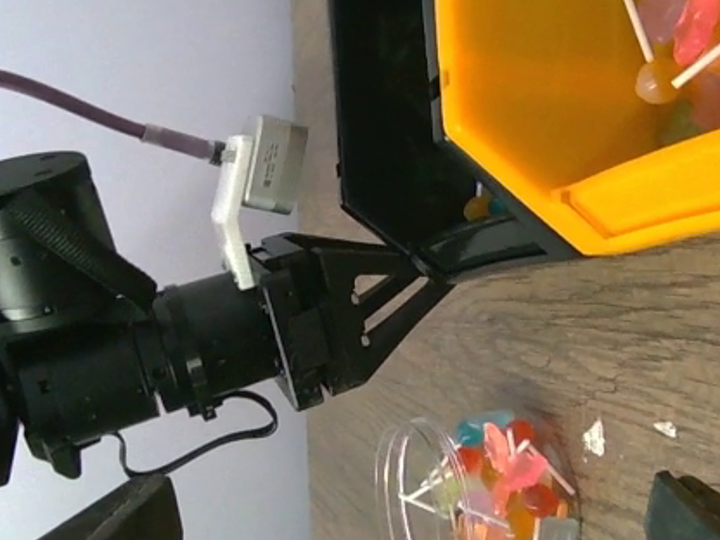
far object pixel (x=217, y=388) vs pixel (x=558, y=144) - pixel (x=217, y=388)
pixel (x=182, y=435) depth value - 751 mm
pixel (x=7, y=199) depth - 259 mm
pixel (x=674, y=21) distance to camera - 204 mm
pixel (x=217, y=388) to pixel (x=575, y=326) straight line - 163 mm
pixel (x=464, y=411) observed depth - 379 mm
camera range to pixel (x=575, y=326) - 279 mm
